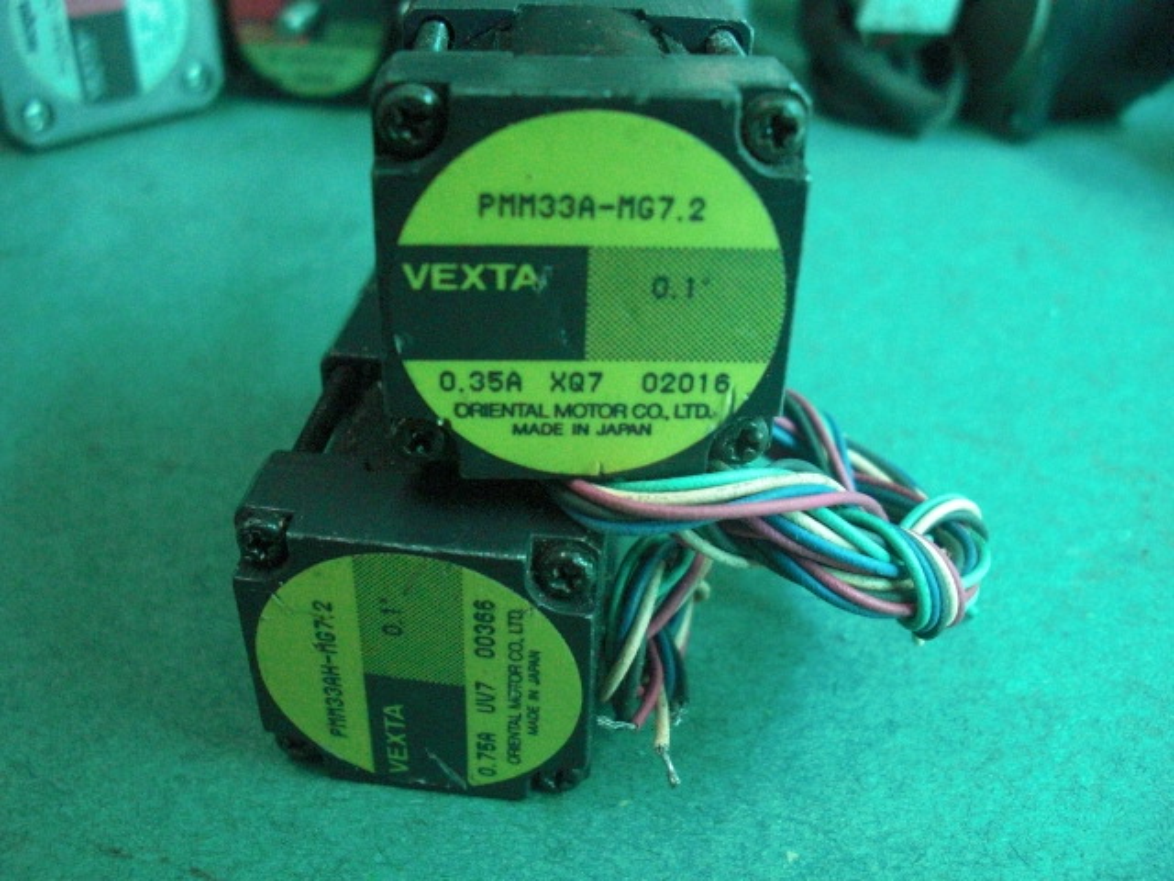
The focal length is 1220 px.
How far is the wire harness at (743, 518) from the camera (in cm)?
11.2
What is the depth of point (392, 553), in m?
0.107
